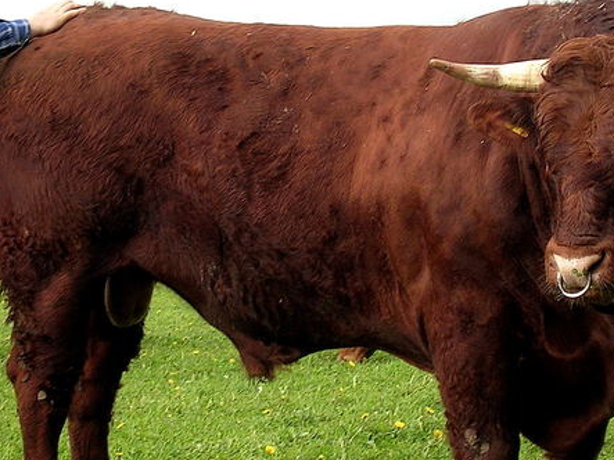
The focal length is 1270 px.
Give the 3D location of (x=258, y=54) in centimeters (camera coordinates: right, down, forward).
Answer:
(-23, -82, 593)

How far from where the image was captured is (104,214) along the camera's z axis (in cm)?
592

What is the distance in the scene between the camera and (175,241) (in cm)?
593

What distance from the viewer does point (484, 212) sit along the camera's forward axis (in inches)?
201

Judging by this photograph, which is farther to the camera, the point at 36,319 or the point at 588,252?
the point at 36,319

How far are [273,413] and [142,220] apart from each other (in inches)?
144

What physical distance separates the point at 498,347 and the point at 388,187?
0.81 metres

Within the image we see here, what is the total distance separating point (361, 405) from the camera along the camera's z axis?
9.51 m

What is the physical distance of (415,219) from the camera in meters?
5.30

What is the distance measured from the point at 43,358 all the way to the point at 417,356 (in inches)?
69.5

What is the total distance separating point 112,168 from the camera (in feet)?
19.4

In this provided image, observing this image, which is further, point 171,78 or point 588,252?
point 171,78

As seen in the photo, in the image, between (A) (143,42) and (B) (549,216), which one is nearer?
(B) (549,216)

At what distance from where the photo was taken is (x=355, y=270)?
555 centimetres

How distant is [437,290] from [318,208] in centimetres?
69

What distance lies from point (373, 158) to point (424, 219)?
0.39 metres

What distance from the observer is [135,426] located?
29.3 feet

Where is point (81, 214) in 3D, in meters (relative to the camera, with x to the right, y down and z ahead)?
(-1.06, -0.07, 5.94)

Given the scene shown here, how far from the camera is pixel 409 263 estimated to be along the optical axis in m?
5.34

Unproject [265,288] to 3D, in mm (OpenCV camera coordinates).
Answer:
(-190, 269, 5799)

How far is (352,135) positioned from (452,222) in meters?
0.68
